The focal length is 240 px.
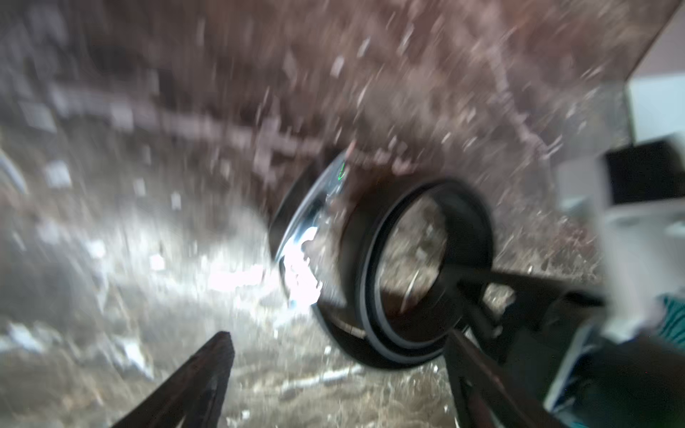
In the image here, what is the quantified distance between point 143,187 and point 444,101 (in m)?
0.196

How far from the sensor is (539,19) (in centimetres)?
19.3

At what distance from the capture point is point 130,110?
11.2cm

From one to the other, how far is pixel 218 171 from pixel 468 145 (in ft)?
0.617

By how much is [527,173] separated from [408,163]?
0.463 ft

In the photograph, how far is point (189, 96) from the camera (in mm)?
119

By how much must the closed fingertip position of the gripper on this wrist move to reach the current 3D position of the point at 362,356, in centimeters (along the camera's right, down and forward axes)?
(1.9, 5.7, 9.3)

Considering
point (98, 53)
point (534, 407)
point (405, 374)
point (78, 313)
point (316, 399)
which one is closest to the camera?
point (534, 407)

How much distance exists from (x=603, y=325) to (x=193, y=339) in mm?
215

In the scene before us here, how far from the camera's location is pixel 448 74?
6.86 inches

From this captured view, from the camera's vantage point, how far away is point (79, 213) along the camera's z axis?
0.373 ft

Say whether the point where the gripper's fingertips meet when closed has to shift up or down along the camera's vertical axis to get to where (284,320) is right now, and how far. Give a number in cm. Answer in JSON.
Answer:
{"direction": "down", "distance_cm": 2.3}

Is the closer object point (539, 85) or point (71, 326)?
point (71, 326)

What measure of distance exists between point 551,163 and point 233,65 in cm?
29.5

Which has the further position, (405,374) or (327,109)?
(405,374)

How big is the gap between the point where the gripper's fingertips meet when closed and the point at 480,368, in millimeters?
49

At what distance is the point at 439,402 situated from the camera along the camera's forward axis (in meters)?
0.273

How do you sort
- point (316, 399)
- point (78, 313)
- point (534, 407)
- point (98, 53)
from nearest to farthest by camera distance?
1. point (534, 407)
2. point (98, 53)
3. point (78, 313)
4. point (316, 399)

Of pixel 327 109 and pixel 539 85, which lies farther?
pixel 539 85

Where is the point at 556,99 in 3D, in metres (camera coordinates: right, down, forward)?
(0.203, -0.094, 0.223)

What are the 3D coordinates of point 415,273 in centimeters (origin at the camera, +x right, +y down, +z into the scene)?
(6.7, 5.2, 20.8)

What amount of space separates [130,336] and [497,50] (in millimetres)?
305

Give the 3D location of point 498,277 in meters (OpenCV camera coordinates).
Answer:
(0.108, 0.043, 0.161)

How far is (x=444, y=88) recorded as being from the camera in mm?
176

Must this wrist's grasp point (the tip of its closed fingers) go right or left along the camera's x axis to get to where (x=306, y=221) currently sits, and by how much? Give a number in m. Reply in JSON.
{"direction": "left", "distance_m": 0.020}

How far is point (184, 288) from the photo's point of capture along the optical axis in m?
0.140

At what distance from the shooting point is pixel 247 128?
13.2 cm
